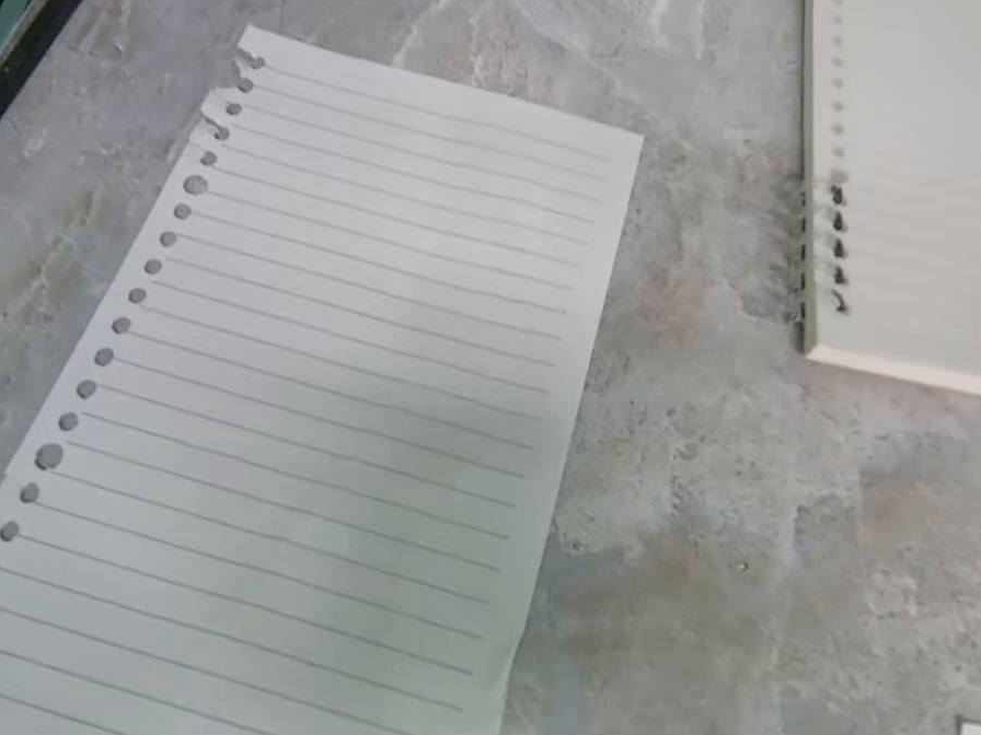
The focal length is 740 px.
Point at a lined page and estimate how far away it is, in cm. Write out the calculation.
Pixel: (295, 436)
Edge pixels: (64, 367), (551, 520)
Size in pixels = sqrt((551 - 64)**2 + (520 - 367)**2) = 510 px
Actual size ~ 14.8 cm
Depth = focal length * actual size / size in pixels = 740 * 14.8 / 510 = 21.5 cm
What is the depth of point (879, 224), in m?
0.23
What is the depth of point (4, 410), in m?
0.21
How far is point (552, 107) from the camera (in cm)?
25.7
